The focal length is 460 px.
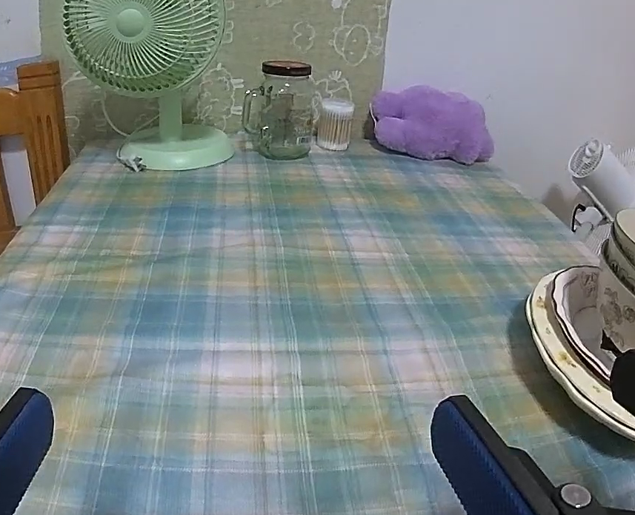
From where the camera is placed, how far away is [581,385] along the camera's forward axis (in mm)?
269

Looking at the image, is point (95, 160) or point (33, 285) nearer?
point (33, 285)

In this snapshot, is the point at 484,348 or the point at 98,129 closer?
the point at 484,348

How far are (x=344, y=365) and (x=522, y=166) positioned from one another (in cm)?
77.7

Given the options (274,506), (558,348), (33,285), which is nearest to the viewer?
(274,506)

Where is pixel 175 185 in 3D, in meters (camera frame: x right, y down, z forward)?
(-0.179, -0.093, 0.554)

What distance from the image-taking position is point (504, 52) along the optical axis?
2.526 ft

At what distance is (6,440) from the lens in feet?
0.234

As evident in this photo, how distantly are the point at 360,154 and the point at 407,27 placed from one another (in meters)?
0.254

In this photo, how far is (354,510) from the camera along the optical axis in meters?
0.224

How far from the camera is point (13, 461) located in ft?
0.237

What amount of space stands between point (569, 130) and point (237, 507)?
99.6cm

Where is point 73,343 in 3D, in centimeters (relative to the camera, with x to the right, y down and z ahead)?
(-17.8, 6.5, 29.7)

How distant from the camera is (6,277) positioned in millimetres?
346

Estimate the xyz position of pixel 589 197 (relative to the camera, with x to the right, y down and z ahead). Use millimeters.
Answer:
(546, -117, 783)

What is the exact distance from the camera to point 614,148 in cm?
92.6

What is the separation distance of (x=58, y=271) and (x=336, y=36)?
58.8cm

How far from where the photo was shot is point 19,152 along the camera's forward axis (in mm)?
680

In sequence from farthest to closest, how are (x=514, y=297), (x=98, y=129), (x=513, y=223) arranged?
(x=98, y=129) > (x=513, y=223) > (x=514, y=297)

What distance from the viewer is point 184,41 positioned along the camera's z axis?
0.475 m

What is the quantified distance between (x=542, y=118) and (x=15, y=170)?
106.3cm

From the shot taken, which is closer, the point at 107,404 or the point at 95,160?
the point at 107,404

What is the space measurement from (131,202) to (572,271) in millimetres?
478
